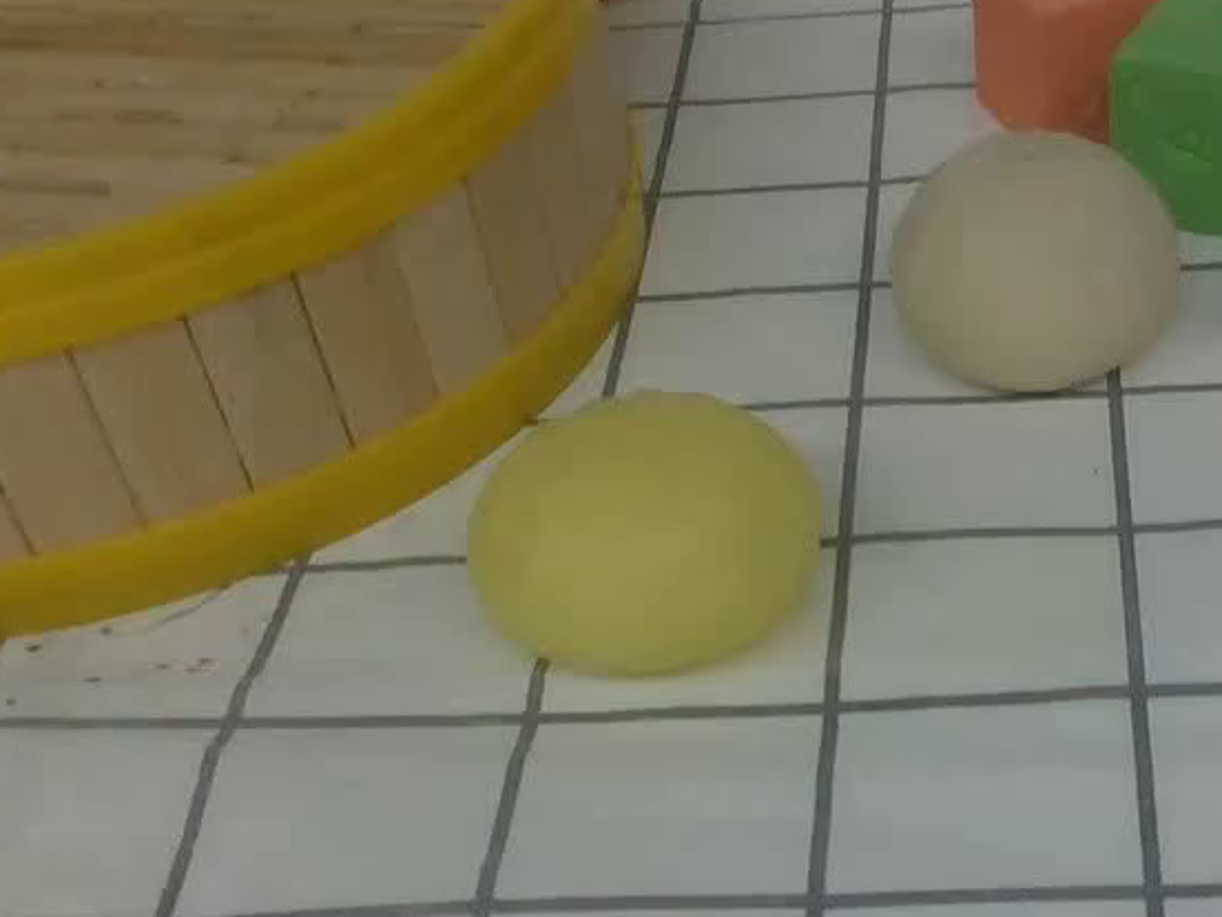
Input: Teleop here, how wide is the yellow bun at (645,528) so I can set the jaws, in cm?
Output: 5.8 cm
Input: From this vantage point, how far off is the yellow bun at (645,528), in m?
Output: 0.316 m
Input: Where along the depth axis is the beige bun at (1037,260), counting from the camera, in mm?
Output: 362 mm
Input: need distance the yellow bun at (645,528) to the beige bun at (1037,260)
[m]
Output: 0.095 m
